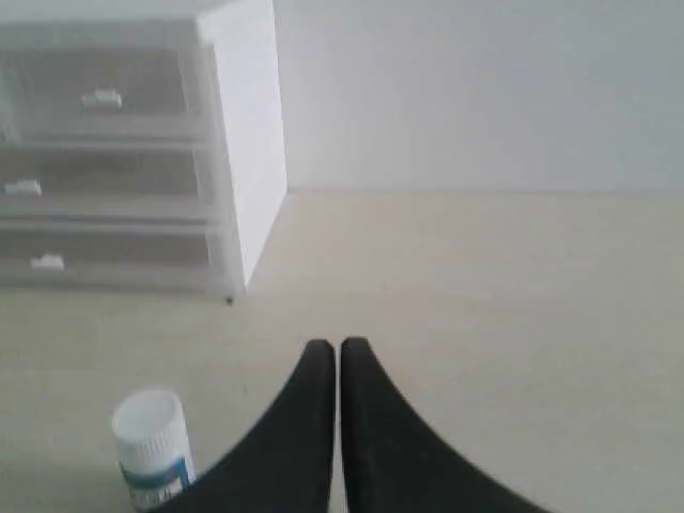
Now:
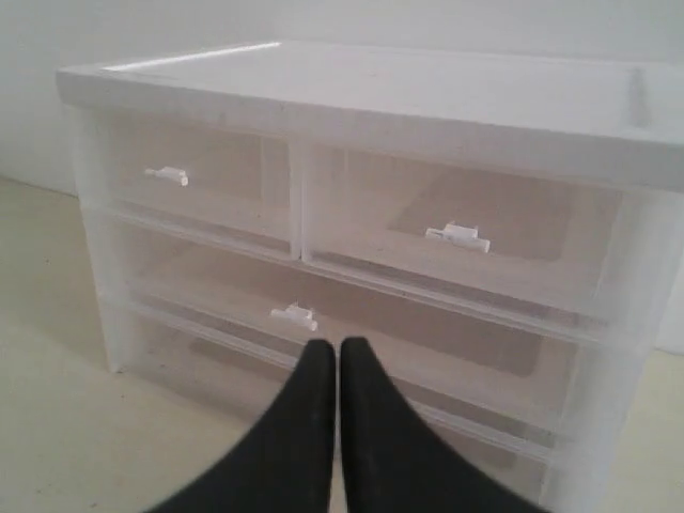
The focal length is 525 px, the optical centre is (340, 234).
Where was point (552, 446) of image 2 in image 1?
[205, 223]
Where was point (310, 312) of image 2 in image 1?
[36, 181]
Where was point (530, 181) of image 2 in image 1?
[135, 57]
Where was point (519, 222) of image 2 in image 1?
[137, 84]
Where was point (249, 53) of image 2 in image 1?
out of view
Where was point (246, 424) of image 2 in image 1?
[16, 285]
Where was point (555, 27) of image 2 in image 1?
out of view
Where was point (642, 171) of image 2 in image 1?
[177, 40]
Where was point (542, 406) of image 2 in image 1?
[194, 201]
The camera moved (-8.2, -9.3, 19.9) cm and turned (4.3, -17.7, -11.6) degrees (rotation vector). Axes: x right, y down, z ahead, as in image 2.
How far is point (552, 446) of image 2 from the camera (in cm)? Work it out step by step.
Match in image 1: (205, 223)
Lens distortion: small
Corrected for the turn = (205, 223) rotated by (-4.3, 17.7, 11.6) degrees = (370, 252)
Shift in y = 252 - 446 = -194 px
Pixels from centre = 252 - 234 = 18 px
Depth = (focal length * move down - pixels from centre * move ahead) / shift = (525 * (-9.3) - 18 * 19.9) / (-194) = (-4882.5 - 358.2) / (-194) = -5240.7 / (-194) = 27.0 cm
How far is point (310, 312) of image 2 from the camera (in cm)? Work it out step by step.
Match in image 1: (36, 181)
Lens distortion: small
Corrected for the turn = (36, 181) rotated by (-4.3, 17.7, 11.6) degrees = (236, 187)
Shift in y = 187 - 312 = -125 px
Pixels from centre = 187 - 234 = -47 px
Depth = (focal length * move down - pixels from centre * move ahead) / shift = (525 * (-9.3) - (-47) * 19.9) / (-125) = (-4882.5 - (-935.3)) / (-125) = -3947.2 / (-125) = 31.6 cm
